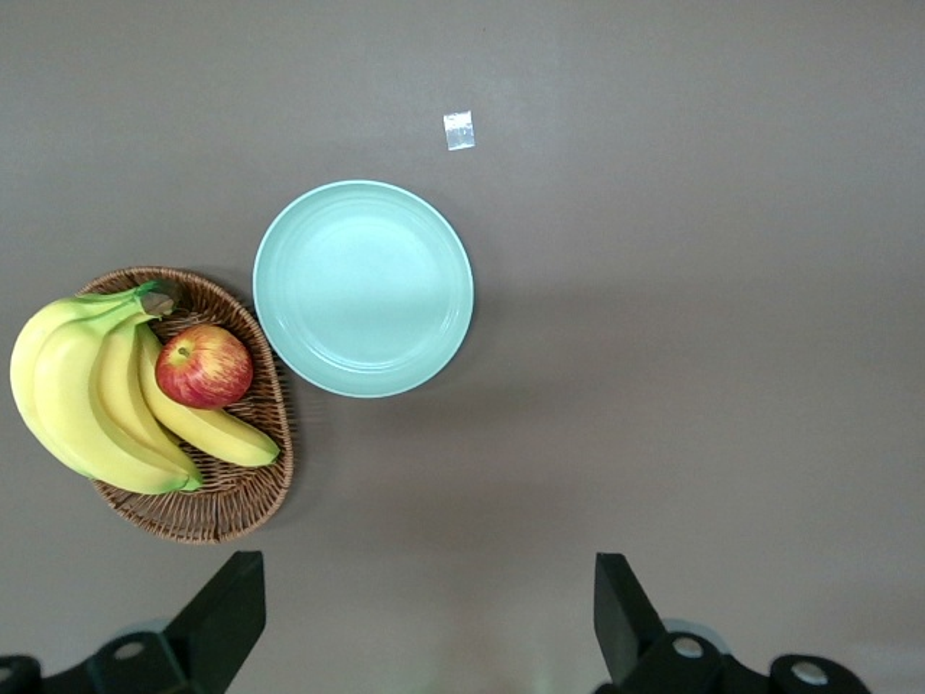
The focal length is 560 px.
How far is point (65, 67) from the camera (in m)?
0.476
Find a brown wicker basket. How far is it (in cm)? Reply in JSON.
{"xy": [236, 499], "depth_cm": 57.3}
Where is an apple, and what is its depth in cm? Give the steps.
Location: (204, 369)
Edge pixels: (203, 324), (203, 408)
Span in the image = 408 - 324 = 84 px
Actual span: about 7.4 cm
Distance = focal length * actual span / span in the image = 560 * 7.4 / 84 = 49.3 cm
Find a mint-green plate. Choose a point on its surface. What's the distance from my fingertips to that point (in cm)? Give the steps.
Where the fingertips would meet: at (431, 565), depth: about 16.4 cm
Mint-green plate: at (364, 292), depth: about 52.4 cm
Ahead = object depth - fingertip depth = 52.4 - 16.4 = 36.0 cm
Right of the fingertips: about -8.5 cm
Down from the fingertips: about -11.9 cm
Distance = sqrt(ahead^2 + right^2 + down^2) = sqrt(36.0^2 + (-8.5)^2 + (-11.9)^2) = 38.9 cm
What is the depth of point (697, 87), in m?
0.481
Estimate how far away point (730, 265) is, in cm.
52.4
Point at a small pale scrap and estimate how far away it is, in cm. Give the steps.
Location: (457, 123)
Edge pixels: (456, 112), (462, 148)
Span in the image = sqrt((462 - 456)^2 + (148 - 112)^2) = 36 px
Actual span: about 3.0 cm
Distance = focal length * actual span / span in the image = 560 * 3.0 / 36 = 46.7 cm
